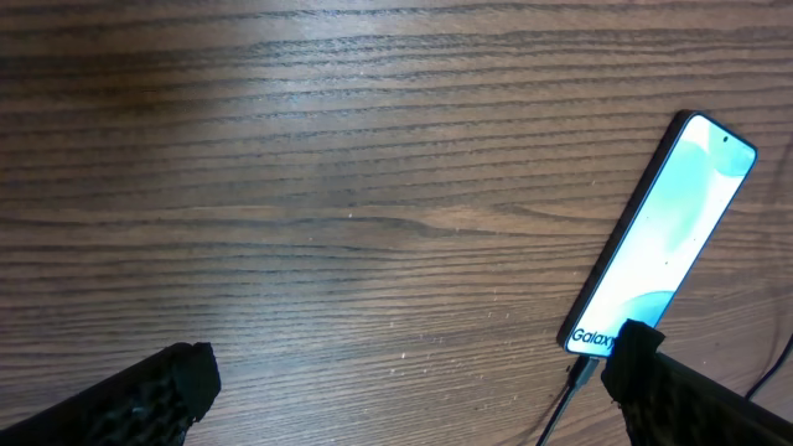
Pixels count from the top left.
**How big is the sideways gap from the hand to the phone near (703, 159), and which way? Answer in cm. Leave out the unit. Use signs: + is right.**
+17.6

